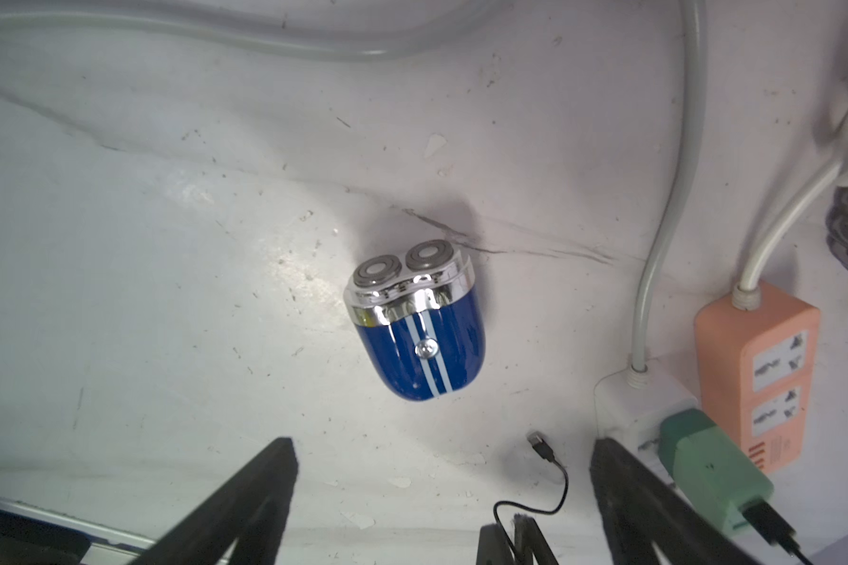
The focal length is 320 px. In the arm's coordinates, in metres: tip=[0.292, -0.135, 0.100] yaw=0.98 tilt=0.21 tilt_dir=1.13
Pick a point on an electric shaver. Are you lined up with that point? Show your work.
Electric shaver: at (419, 331)
Spot straight below the gripper: (427, 353)
Error right in the image ≈ -0.002 m
Error up in the image ≈ 0.011 m
Image right, in the arm's axes = (cos(yaw), sin(yaw)) = (cos(0.98), sin(0.98)) = (0.557, 0.830)
Image up, in the arm's axes = (-sin(yaw), cos(yaw)) = (-0.830, 0.557)
Move = error right · image right + error up · image up = -0.002 · (0.557, 0.830) + 0.011 · (-0.830, 0.557) = (-0.010, 0.004) m
New position = tip + move = (0.292, -0.135) + (-0.010, 0.004) = (0.282, -0.131) m
Distance to move = √((-0.010)² + 0.004²) = 0.011 m
Lined up (within 0.02 m)? 0.011 < 0.02, so yes
